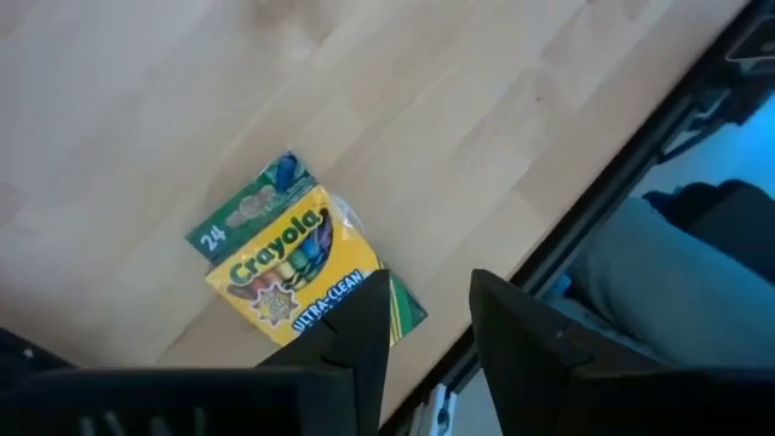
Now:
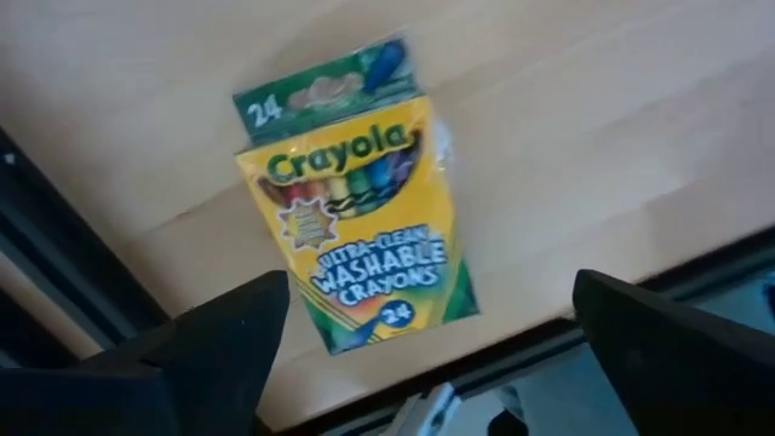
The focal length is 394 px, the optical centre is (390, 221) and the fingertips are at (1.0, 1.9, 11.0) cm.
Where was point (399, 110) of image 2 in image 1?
[305, 201]
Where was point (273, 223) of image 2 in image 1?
[249, 314]
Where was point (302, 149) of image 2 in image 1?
[250, 254]
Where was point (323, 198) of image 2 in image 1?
[278, 281]
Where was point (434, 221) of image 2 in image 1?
[362, 264]
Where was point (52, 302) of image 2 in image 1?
out of view
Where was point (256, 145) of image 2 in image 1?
[216, 264]
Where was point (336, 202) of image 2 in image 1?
[288, 280]
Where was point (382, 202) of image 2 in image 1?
[321, 267]
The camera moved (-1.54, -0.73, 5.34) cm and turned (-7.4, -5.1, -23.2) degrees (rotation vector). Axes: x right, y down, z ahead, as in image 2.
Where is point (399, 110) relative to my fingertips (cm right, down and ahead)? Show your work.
Match in image 1: (305, 201)
Lens distortion: small
With the camera's turn undone = (305, 201) rotated by (7.4, 5.1, 23.2) degrees = (364, 126)
Shift in x = 364 - 399 = -35 px
Pixels from centre = 364 - 390 = -26 px
Depth = (focal length × move right - pixels from centre × move ahead) / shift = (394 × (-1.54) - (-26) × 5.34) / (-35) = (-606.76 - (-138.84)) / (-35) = -467.92 / (-35) = 13.4 cm
Right of the camera = (x - centre x) × depth / focal length = (399 - 390) × 13.4 / 394 = 0.3 cm
Down from the camera = (y - centre y) × depth / focal length = (110 - 221) × 13.4 / 394 = -3.8 cm
Offset = (right, down, depth) - fingertips = (0.3, -3.8, 13.4) - (1.0, 1.9, 11.0) = (-0.7, -5.7, 2.4) cm
Is that point where the fingertips would close? no
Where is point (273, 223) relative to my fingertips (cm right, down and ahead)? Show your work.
Match in image 1: (249, 314)
Lens distortion: small
With the camera's turn undone = (249, 314) rotated by (7.4, 5.1, 23.2) degrees = (274, 208)
Shift in y = 208 - 223 = -15 px
Pixels from centre = 208 - 221 = -13 px
Depth = (focal length × move down - pixels from centre × move ahead) / shift = (394 × (-0.73) - (-13) × 5.34) / (-15) = (-287.62 - (-69.42)) / (-15) = -218.2 / (-15) = 14.5 cm
Right of the camera = (x - centre x) × depth / focal length = (273 - 390) × 14.5 / 394 = -4.3 cm
Down from the camera = (y - centre y) × depth / focal length = (223 - 221) × 14.5 / 394 = 0.1 cm
Offset = (right, down, depth) - fingertips = (-4.3, 0.1, 14.5) - (1.0, 1.9, 11.0) = (-5.3, -1.8, 3.5) cm
Is that point where the fingertips would close? no
